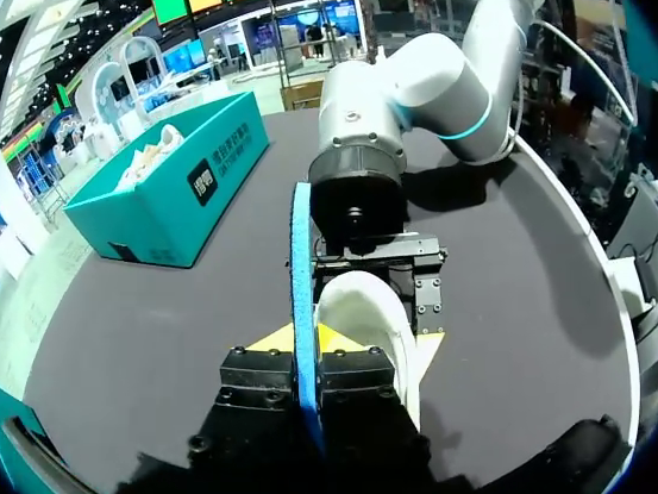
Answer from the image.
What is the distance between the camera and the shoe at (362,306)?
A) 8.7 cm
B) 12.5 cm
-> B) 12.5 cm
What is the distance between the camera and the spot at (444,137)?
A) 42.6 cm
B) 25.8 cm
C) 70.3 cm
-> B) 25.8 cm
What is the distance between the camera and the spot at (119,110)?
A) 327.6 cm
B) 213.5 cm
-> A) 327.6 cm
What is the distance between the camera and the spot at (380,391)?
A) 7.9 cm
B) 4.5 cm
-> A) 7.9 cm
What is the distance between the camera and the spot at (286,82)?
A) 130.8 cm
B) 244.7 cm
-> B) 244.7 cm
